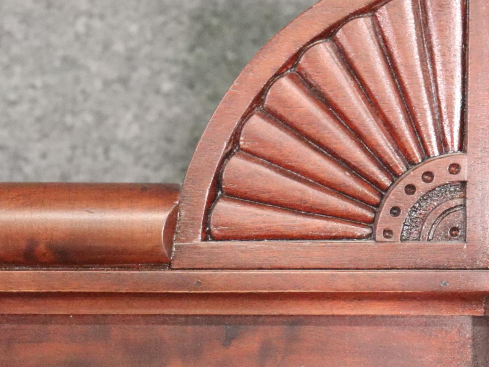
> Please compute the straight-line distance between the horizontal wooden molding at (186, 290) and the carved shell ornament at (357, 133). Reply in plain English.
Straight-line distance, the horizontal wooden molding at (186, 290) to the carved shell ornament at (357, 133): 9 cm.
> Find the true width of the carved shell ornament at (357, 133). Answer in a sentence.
The real-world width of the carved shell ornament at (357, 133) is close to 10 cm.
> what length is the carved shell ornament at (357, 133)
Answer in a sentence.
The longest side of the carved shell ornament at (357, 133) is approximately 14 cm.
